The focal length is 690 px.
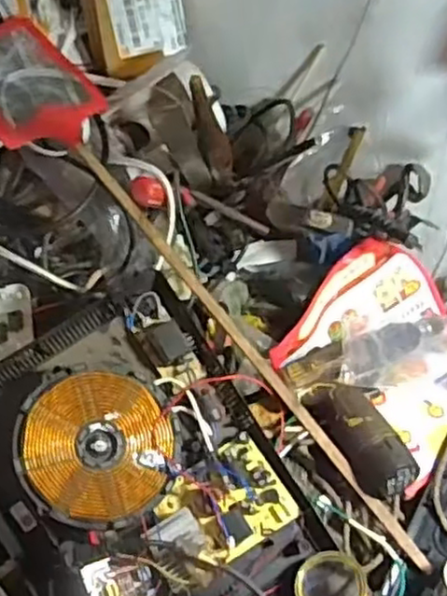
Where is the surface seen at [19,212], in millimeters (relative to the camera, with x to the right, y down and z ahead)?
(-246, -96, 885)

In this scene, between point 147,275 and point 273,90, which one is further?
point 273,90

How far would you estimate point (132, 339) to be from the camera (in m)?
0.730

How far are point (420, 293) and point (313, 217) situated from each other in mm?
156

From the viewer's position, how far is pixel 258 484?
0.664m

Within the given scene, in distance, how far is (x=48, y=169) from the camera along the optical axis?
2.861 feet

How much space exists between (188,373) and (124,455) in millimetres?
106

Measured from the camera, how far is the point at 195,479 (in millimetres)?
675

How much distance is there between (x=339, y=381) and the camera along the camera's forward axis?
0.744 meters

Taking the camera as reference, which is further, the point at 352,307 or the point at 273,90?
the point at 273,90

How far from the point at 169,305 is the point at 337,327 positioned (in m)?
0.206

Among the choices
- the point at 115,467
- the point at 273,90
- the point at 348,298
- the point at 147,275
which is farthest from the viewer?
the point at 273,90

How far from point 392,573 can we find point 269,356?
259 millimetres

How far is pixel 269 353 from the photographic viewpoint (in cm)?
75.1

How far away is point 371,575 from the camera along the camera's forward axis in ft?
2.215

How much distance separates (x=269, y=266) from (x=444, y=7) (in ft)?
1.041

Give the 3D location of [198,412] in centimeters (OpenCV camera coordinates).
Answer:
(-2.5, 11.6, 68.3)

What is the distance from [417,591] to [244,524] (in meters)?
0.183

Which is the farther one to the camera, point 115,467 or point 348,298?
point 348,298

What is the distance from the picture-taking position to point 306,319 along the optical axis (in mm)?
774

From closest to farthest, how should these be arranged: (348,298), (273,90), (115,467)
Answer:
(115,467), (348,298), (273,90)

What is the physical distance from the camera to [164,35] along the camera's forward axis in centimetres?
91.9

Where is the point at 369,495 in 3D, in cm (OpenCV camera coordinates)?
(14.7, 19.9, 67.3)
